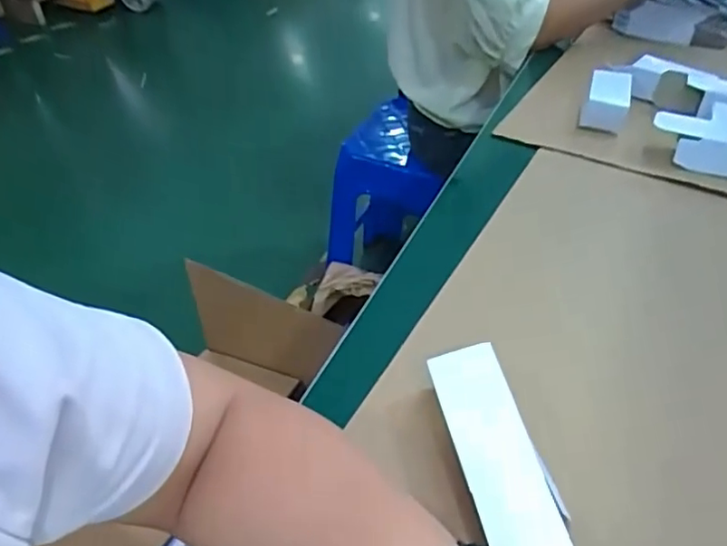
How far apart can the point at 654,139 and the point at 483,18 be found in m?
0.338

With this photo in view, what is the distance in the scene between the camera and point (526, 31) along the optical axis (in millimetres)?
801

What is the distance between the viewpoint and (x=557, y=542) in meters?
0.291

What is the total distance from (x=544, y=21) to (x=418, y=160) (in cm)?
36.4

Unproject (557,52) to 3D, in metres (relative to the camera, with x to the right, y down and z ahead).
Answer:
(0.264, -0.300, 0.810)

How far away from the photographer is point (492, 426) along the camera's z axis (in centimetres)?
34.2

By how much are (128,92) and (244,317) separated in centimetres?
218.5

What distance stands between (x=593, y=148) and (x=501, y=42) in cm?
28.8

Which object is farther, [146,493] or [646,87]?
[646,87]

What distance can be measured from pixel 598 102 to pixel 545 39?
0.266 meters

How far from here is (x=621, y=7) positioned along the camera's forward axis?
82.6cm

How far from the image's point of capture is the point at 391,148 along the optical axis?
1173mm

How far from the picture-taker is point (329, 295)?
1169 millimetres

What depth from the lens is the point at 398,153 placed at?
1175 millimetres

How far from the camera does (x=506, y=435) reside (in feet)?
1.104

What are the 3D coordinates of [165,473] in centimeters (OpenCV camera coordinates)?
(-8.6, 8.7, 25.8)

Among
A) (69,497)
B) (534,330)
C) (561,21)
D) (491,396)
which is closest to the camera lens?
(69,497)

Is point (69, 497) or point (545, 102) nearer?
point (69, 497)

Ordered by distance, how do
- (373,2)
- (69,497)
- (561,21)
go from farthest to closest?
(373,2) → (561,21) → (69,497)

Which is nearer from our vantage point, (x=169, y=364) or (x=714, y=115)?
(x=169, y=364)

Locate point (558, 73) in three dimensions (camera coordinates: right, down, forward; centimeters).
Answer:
(25.3, -25.8, 77.2)

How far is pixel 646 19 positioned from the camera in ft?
2.822

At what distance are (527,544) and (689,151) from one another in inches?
17.90
